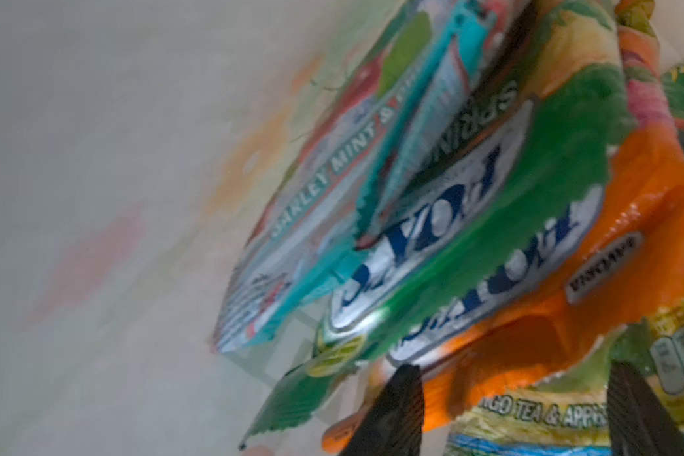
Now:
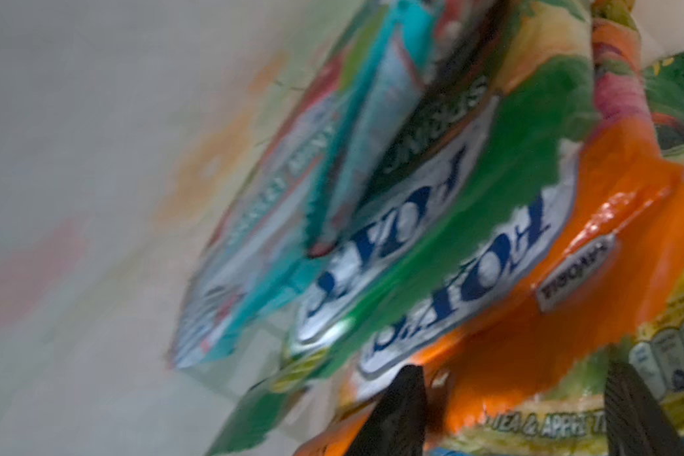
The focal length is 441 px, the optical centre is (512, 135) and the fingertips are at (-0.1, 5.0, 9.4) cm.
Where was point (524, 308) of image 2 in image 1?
[551, 301]
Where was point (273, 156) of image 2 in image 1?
[314, 153]
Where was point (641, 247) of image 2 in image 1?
[664, 244]
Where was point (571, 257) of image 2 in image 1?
[600, 253]
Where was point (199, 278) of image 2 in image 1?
[244, 267]
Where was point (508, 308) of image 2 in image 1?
[535, 300]
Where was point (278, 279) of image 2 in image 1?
[326, 269]
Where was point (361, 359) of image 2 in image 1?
[392, 348]
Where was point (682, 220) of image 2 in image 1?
out of view
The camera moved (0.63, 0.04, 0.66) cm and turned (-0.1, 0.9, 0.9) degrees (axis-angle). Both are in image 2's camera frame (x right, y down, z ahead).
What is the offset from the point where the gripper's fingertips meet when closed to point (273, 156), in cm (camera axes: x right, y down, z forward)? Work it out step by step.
Match in image 1: (314, 153)
Lens distortion: small
With the camera's turn undone = (314, 153) rotated by (0.1, -0.9, -0.9) degrees = (306, 156)
Disparity in x = 306 - 273 = 33 px
Pixels from centre = 306 - 512 = -206 px
Depth = (focal length * move right - pixels from centre * move ahead) / disparity = (441 * 0.63 - (-206) * 0.66) / 33 = (277.83 - (-135.96)) / 33 = 413.79 / 33 = 12.5 cm
Right of the camera = (x - centre x) * depth / focal length = (273 - 512) * 12.5 / 441 = -6.8 cm
Down from the camera = (y - centre y) * depth / focal length = (156 - 135) * 12.5 / 441 = 0.6 cm
From the fingertips = (right, down, depth) - fingertips = (-6.8, 0.6, 12.5) - (-0.1, 5.0, 9.4) = (-6.7, -4.4, 3.1) cm
Would closing now pinch that exact spot? no
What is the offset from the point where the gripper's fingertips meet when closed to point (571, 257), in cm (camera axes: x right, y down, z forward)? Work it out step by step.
Match in image 1: (600, 253)
Lens distortion: small
With the camera's turn undone = (600, 253) rotated by (0.1, -0.9, -0.9) degrees = (595, 250)
Disparity in x = 595 - 571 = 24 px
Pixels from centre = 595 - 512 = 83 px
Depth = (focal length * move right - pixels from centre * move ahead) / disparity = (441 * 0.63 - 83 * 0.66) / 24 = (277.83 - 54.78) / 24 = 223.05 / 24 = 9.3 cm
Right of the camera ~ 1.3 cm
Down from the camera ~ 2.4 cm
From the fingertips = (right, down, depth) - fingertips = (1.3, 2.4, 9.3) - (-0.1, 5.0, 9.4) = (1.4, -2.6, -0.1) cm
Would closing now pinch that exact spot? no
